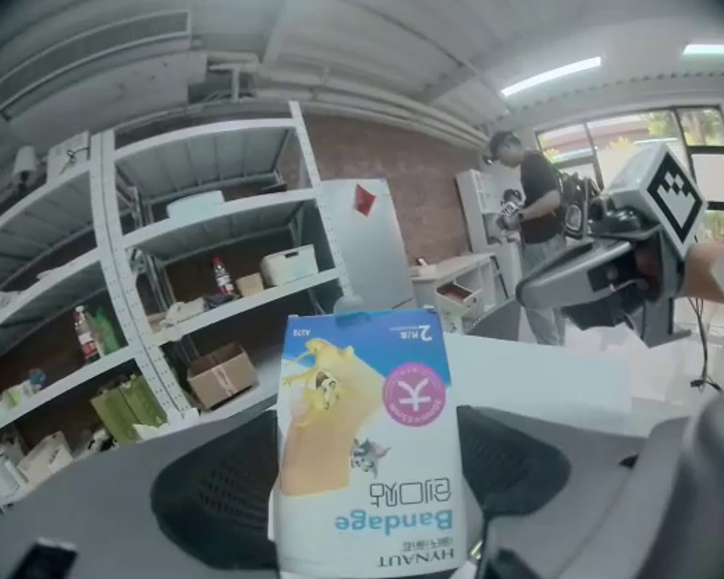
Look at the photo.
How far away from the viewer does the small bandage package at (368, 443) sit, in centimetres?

About 7.0 centimetres from the camera.

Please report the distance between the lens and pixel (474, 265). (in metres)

2.135 metres from the camera.

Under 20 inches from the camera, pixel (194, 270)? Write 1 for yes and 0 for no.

0

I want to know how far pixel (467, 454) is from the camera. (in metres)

About 0.064 metres.

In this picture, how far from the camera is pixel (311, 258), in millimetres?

Approximately 1018 millimetres.

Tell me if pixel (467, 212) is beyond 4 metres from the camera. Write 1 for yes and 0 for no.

0

